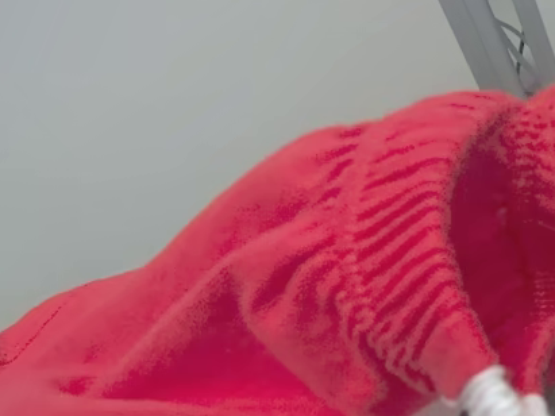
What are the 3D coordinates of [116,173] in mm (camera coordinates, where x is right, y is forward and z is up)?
(-137, 697, 26)

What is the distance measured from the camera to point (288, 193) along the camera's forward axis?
12.9cm

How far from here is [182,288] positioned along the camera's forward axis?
146 millimetres

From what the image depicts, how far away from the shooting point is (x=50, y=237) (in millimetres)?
755

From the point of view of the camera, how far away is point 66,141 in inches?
27.23

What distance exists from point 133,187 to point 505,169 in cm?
60.8

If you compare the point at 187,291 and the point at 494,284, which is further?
the point at 187,291

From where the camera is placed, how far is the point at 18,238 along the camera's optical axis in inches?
30.07

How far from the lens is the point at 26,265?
2.564 feet

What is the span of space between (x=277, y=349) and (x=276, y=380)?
0.015m

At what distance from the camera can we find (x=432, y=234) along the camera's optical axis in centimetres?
10.3

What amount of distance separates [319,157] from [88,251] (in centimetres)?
65.6

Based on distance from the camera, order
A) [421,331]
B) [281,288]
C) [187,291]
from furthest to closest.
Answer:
[187,291], [281,288], [421,331]

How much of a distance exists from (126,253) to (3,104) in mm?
159

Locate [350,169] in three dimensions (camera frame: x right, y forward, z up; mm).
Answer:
(12, 121, 7)

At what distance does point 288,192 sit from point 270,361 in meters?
0.032

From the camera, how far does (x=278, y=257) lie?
0.121m

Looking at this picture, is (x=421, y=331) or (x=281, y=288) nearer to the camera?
(x=421, y=331)

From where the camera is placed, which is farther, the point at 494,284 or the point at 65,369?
the point at 65,369

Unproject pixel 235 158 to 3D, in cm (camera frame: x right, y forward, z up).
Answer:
(-3.3, 65.7, 4.2)

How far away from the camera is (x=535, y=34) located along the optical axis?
1.775 feet

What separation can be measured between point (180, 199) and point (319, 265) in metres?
0.585

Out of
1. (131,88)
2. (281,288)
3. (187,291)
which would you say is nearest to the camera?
(281,288)
